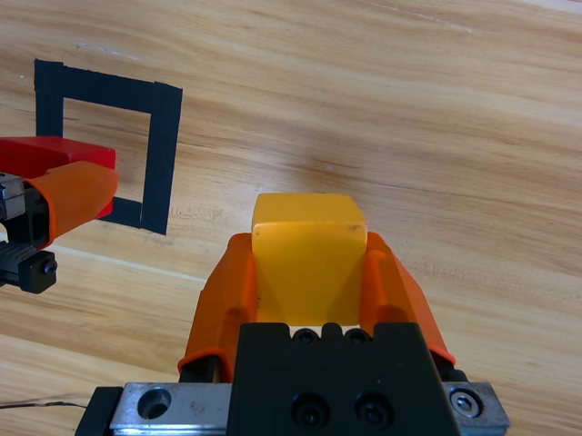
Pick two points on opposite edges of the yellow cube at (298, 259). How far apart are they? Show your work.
True size ≈ 3.9 cm
Endpoints: (255, 259), (362, 259)
Apparent size = 362 - 255 = 107 px
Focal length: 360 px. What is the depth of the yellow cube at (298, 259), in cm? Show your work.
Distance from the camera = focal length * true size / apparent size = 360 * 3.9 / 107 = 13.1 cm
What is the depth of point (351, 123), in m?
0.23
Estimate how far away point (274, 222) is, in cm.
12.7
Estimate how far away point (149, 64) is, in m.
0.23
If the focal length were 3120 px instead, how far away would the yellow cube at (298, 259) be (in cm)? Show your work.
Distance from the camera = focal length * true size / apparent size = 3120 * 3.9 / 107 = 113.7 cm
